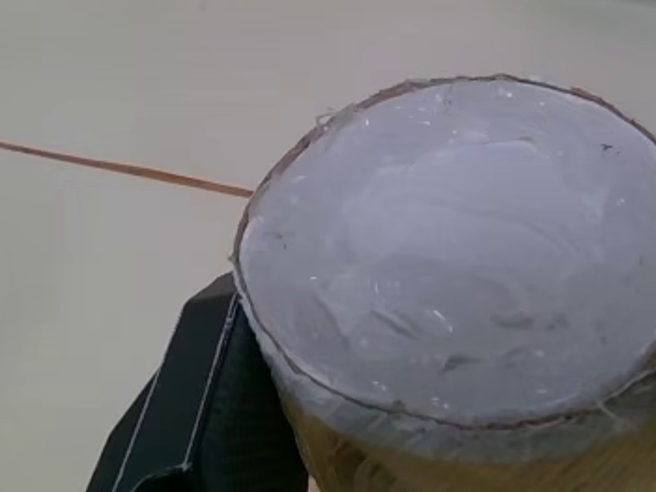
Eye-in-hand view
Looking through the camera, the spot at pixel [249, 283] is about 3.0 inches away.
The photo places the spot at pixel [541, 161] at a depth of 3.1 inches.
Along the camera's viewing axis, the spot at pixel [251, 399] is 2.9 inches out.
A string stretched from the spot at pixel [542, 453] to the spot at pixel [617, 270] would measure 0.7 inches.
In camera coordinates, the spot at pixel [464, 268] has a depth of 2.8 inches.
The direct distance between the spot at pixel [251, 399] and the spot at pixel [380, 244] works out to 0.8 inches.
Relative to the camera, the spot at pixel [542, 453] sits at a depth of 2.5 inches.
